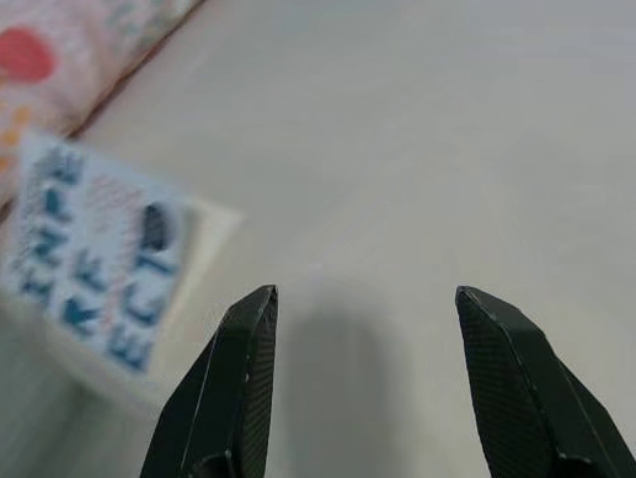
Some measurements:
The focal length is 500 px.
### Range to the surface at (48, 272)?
41.7 cm

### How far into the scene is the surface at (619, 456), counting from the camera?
6.6 cm

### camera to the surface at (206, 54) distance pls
54.7 cm

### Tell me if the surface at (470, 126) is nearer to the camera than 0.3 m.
no

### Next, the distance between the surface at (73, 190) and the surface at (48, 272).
7.5 cm

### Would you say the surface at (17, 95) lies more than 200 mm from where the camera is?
yes

